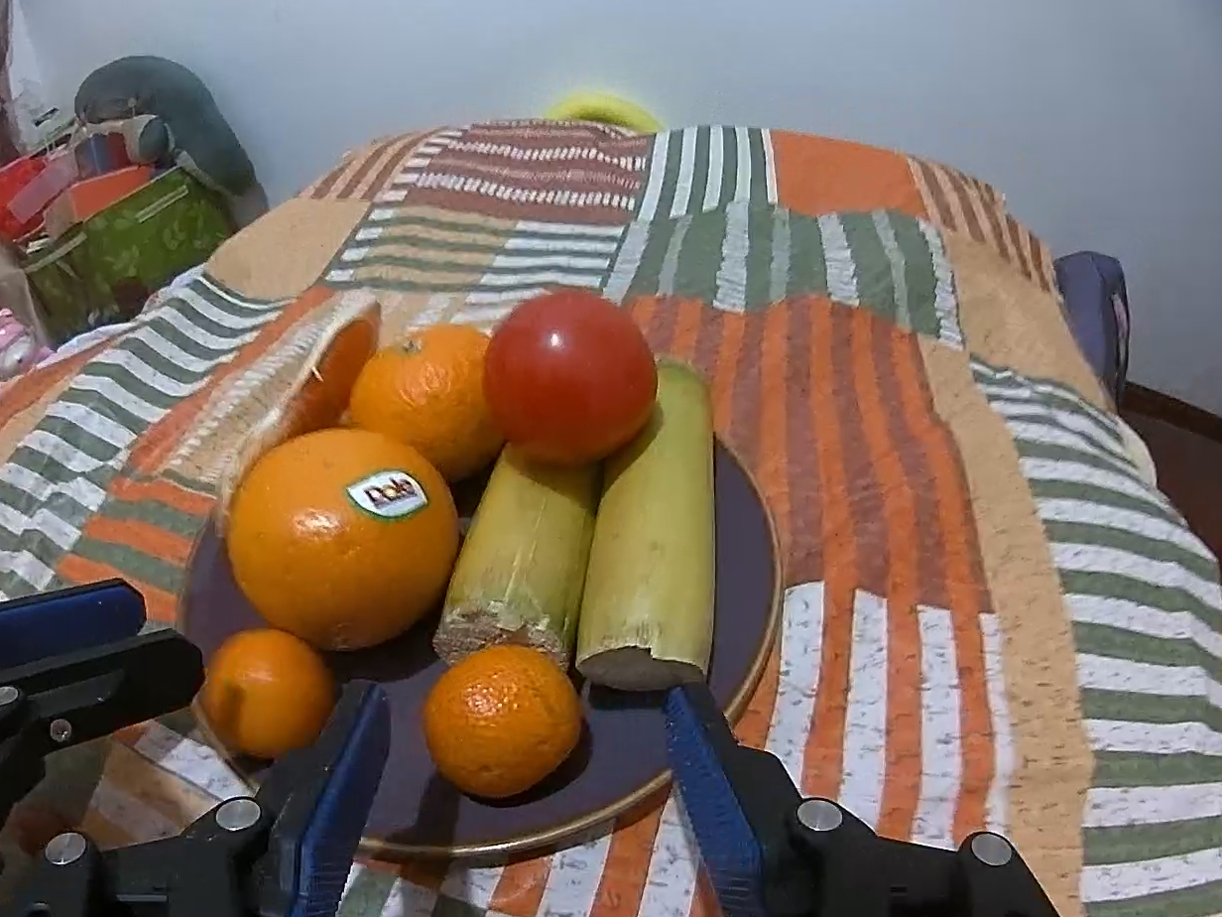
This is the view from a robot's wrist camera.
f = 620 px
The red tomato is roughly 5 cm across.
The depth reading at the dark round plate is 14 cm.
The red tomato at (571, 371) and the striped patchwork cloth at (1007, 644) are 16 cm apart.
